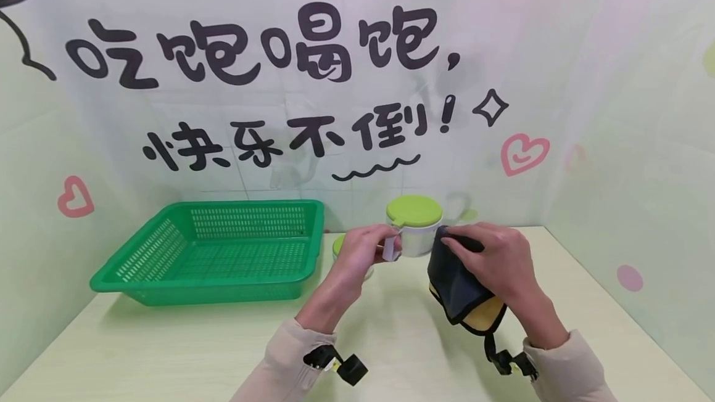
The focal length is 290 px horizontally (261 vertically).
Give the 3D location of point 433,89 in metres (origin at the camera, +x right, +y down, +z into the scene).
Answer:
(0.149, -0.241, 0.559)

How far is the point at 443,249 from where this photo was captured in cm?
43.7

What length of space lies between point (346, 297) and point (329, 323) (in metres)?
0.038

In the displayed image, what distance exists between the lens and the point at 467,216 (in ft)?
2.397

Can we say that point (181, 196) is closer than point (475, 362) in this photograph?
No

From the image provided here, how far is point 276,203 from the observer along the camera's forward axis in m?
0.703

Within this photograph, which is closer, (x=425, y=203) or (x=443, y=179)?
(x=425, y=203)

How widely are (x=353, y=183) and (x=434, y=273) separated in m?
0.301

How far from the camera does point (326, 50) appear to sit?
0.509 metres

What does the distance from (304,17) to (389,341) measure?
60.4 cm

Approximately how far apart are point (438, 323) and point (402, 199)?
0.269 meters

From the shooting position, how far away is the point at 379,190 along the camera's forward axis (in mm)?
701

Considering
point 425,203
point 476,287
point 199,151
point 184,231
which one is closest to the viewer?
point 476,287

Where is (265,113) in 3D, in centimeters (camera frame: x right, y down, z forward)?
(-17.7, -18.7, 57.9)

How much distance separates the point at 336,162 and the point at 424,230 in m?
0.286

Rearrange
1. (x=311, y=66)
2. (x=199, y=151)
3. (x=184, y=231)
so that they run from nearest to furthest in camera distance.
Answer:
(x=311, y=66) < (x=199, y=151) < (x=184, y=231)

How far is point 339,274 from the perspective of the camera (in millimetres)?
358

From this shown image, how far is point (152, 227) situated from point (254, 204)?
0.640 feet

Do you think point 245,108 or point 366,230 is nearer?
point 366,230

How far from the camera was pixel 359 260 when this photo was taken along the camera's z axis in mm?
360

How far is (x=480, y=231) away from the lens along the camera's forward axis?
0.366m

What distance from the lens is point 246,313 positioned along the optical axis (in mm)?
561

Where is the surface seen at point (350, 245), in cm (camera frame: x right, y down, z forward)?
(-0.9, 6.4, 38.5)
